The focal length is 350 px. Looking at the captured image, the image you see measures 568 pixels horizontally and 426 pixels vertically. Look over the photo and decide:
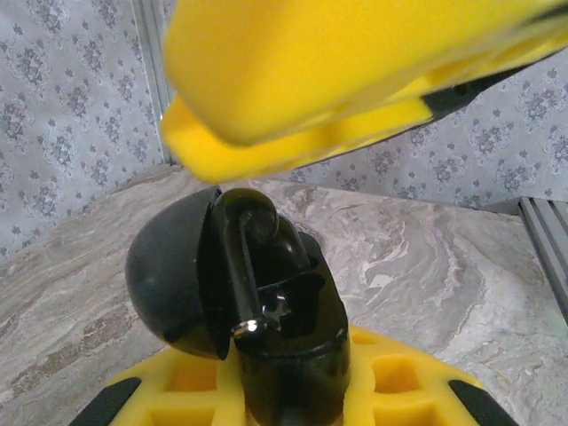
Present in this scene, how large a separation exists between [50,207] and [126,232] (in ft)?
0.474

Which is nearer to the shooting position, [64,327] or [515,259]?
[64,327]

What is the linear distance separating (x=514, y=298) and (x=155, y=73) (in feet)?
2.444

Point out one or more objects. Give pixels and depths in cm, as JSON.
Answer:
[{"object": "charging case", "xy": [302, 341], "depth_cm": 5.5}, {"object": "table", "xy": [426, 249], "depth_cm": 49.5}]

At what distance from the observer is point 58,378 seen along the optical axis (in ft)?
1.073

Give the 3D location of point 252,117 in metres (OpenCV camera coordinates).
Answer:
(-0.004, -0.011, 0.039)

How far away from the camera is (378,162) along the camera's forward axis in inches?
26.99

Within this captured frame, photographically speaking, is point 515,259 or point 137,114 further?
point 137,114

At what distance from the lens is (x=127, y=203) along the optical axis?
24.19 inches

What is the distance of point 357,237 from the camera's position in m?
0.522

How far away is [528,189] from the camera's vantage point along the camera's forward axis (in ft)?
2.021

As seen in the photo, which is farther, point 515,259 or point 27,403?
point 515,259

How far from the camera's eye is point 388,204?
60.4 centimetres

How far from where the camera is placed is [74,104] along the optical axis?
57.8 centimetres

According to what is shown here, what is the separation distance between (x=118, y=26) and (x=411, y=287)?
0.670 meters

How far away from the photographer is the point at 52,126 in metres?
0.549

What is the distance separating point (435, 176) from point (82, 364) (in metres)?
0.619

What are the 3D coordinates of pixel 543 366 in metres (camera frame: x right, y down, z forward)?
(0.248, 0.148, 0.334)
